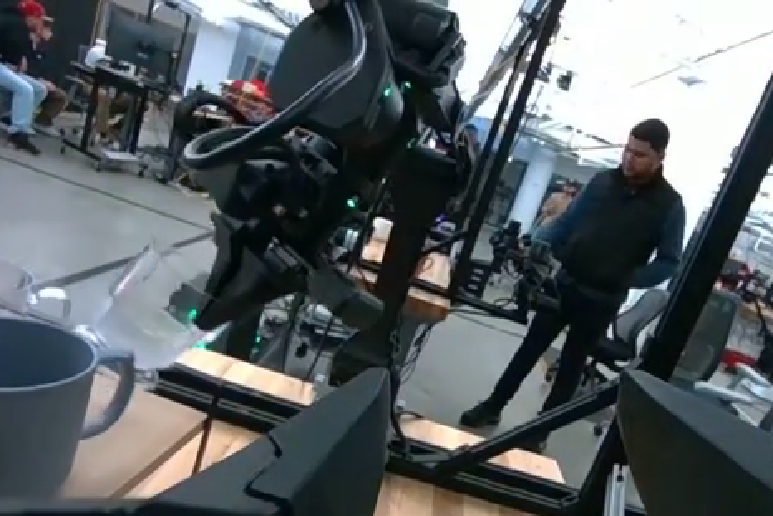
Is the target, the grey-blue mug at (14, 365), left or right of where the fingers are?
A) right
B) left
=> B
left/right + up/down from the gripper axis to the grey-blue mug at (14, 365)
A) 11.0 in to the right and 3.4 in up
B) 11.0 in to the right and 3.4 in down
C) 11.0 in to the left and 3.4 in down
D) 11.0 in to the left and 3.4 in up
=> C
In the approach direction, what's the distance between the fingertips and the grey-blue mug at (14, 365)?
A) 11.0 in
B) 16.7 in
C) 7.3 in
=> C
